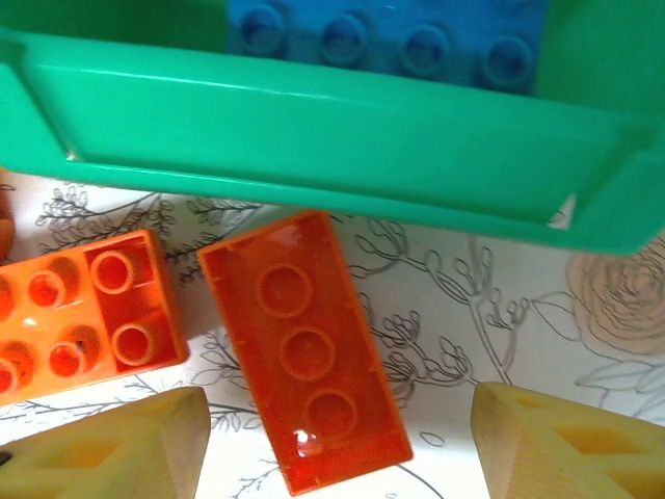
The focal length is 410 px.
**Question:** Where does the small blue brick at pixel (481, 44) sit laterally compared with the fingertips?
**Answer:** right 2.8 cm

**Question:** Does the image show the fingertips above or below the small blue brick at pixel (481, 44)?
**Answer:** below

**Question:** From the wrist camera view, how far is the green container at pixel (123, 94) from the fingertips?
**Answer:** 7.5 cm

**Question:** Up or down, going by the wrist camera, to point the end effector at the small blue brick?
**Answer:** up

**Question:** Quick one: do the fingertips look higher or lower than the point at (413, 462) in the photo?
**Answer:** higher

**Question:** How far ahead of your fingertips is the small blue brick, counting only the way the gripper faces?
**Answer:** 2.1 cm

